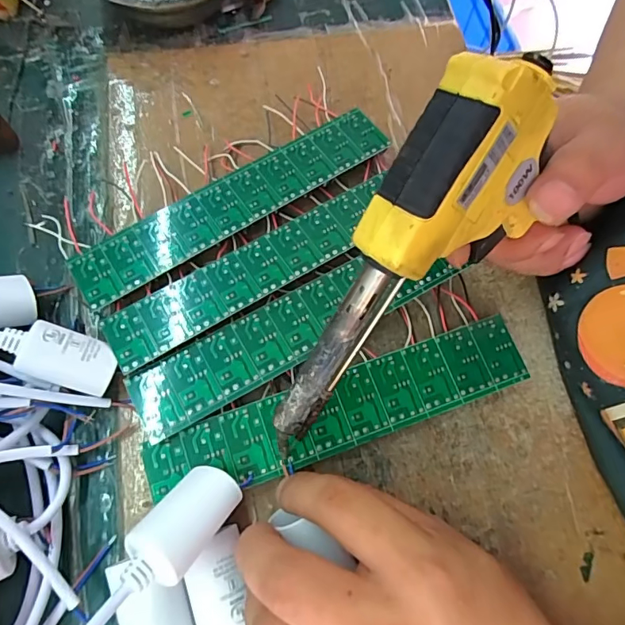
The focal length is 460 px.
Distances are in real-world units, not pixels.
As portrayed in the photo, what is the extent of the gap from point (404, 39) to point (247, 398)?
11.51 inches

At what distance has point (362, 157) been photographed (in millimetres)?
290

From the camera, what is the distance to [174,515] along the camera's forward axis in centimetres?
19.1

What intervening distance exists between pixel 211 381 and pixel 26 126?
0.743 ft

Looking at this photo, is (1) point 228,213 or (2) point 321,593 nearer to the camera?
(2) point 321,593

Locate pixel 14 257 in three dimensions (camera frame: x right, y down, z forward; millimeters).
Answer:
(-179, -33, 280)

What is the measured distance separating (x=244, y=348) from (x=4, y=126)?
0.712 ft

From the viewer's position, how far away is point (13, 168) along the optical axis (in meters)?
0.30

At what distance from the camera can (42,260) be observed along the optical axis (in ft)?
0.92

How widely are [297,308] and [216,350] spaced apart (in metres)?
0.05

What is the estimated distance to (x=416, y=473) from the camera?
0.800 feet

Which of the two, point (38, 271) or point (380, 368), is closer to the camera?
point (380, 368)

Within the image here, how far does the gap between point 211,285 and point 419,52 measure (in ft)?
0.79

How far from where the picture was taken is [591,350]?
0.782 feet

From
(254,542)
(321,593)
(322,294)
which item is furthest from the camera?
(322,294)

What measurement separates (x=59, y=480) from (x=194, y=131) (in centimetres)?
22.5

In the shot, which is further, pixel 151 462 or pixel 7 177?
pixel 7 177

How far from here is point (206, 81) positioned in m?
0.33

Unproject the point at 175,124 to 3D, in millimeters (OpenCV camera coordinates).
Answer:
(-92, -126, 313)

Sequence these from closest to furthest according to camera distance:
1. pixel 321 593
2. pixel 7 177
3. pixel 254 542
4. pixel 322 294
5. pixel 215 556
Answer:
pixel 321 593, pixel 254 542, pixel 215 556, pixel 322 294, pixel 7 177

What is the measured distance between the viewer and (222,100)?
320 millimetres

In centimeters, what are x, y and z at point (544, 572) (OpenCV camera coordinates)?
(11.6, 13.0, 23.0)

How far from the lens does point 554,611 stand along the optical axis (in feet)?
0.73
